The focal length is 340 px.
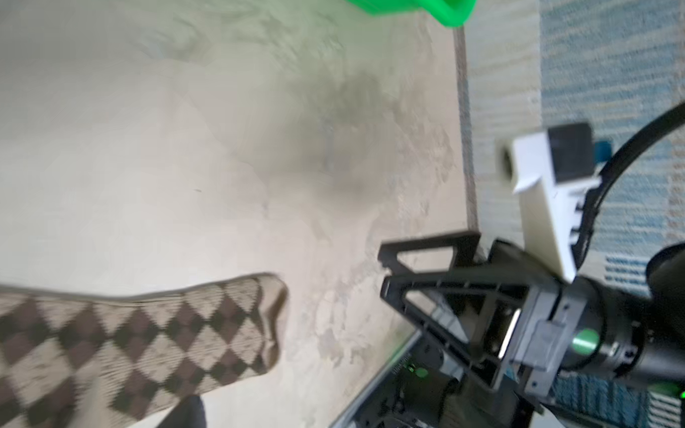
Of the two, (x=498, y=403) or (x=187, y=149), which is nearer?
(x=187, y=149)

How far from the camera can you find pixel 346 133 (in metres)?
0.347

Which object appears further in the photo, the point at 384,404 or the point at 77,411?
the point at 384,404

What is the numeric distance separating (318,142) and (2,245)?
0.226m

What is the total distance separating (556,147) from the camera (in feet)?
0.615

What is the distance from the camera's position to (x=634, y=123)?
45.9 cm

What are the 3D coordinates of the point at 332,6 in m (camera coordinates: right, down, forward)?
(-0.009, -0.185, 0.327)

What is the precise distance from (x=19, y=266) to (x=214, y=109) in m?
0.142

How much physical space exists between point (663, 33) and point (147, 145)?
57.3cm

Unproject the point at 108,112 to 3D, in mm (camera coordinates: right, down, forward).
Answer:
(-137, -55, 196)

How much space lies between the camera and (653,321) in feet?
0.668

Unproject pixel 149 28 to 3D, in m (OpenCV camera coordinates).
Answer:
(-0.120, -0.108, 0.210)

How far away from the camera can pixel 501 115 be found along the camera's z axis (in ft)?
1.842

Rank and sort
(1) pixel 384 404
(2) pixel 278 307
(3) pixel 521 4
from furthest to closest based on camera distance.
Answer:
(3) pixel 521 4
(1) pixel 384 404
(2) pixel 278 307

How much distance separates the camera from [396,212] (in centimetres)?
41.7

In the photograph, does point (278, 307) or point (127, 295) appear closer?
point (127, 295)

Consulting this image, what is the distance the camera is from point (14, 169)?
0.166 m

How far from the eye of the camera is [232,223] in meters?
0.256

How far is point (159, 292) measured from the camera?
0.717 feet

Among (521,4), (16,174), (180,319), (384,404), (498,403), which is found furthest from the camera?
(521,4)

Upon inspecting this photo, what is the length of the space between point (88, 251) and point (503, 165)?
0.245 m

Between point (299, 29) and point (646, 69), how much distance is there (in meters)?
0.443

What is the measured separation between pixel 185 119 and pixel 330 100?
5.70 inches
